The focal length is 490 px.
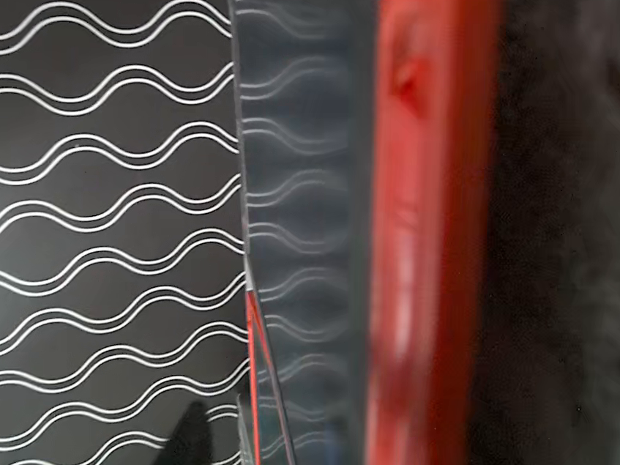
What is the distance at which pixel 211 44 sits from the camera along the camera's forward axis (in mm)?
330

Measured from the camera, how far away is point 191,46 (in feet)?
1.073

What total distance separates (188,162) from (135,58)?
0.078 m

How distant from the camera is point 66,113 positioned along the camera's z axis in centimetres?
32.2

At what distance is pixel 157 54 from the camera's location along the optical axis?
32.3 centimetres

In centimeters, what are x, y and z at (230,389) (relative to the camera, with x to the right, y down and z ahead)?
(-7.1, 12.5, 46.0)

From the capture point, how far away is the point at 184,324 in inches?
16.47

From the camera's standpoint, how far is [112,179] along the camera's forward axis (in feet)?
1.149

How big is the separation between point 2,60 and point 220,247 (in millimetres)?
194

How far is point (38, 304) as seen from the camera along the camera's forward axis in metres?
0.373

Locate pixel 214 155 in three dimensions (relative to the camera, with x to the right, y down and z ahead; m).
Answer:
(-0.072, -0.056, 0.365)

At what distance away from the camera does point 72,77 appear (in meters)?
0.313

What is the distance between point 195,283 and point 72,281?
9.0 centimetres

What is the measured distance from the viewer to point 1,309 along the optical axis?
0.366 meters

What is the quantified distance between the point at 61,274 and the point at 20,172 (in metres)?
0.078

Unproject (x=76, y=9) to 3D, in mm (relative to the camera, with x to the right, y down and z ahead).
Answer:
(-150, -133, 297)
